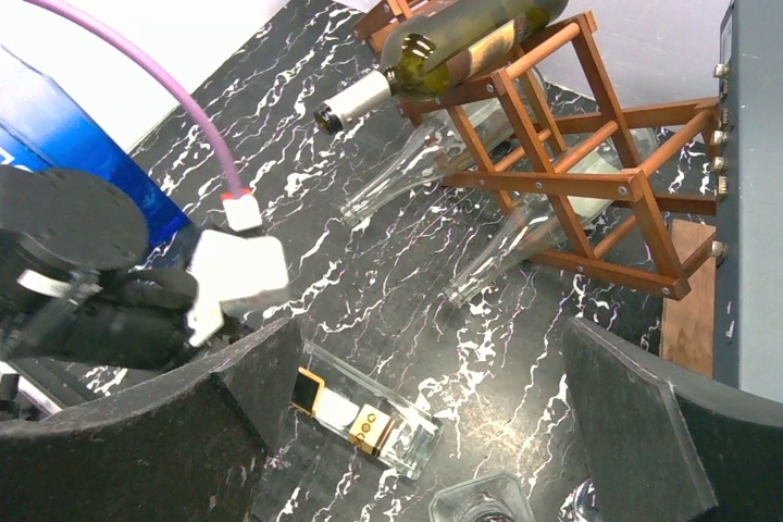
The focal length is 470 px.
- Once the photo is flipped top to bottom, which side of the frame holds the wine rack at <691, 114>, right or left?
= right
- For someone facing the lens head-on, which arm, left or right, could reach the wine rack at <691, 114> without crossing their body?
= left
